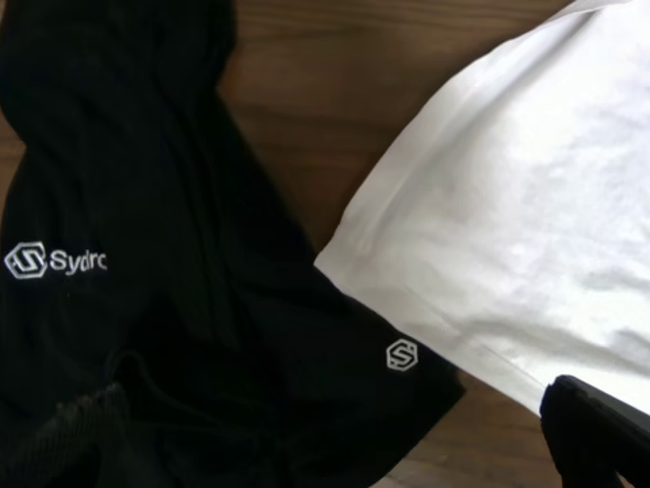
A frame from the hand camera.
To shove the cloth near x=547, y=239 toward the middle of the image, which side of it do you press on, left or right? right
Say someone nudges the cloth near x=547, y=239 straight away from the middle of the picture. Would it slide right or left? right
